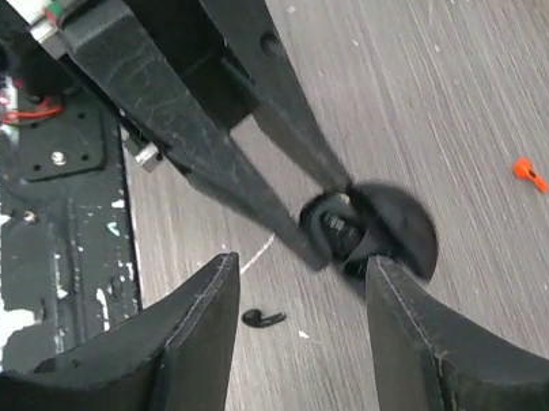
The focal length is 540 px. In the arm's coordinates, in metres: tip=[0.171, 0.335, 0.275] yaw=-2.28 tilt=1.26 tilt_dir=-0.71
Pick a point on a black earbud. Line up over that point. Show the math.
Black earbud: at (252, 318)
Spot straight below the gripper: (303, 358)
Error right in the image ~ -0.038 m
Error up in the image ~ 0.029 m
Image right, in the arm's axes = (cos(yaw), sin(yaw)) = (cos(-2.28), sin(-2.28)) = (-0.651, -0.759)
Image up, in the arm's axes = (-sin(yaw), cos(yaw)) = (0.759, -0.651)
Move = error right * image right + error up * image up = -0.038 * (-0.651, -0.759) + 0.029 * (0.759, -0.651) = (0.047, 0.010) m
New position = tip + move = (0.171, 0.335) + (0.047, 0.010) = (0.218, 0.345) m
Length of the move = sqrt(0.047**2 + 0.010**2) = 0.048 m
Lined up to begin with (within 0.02 m)? 0.048 >= 0.02, so no
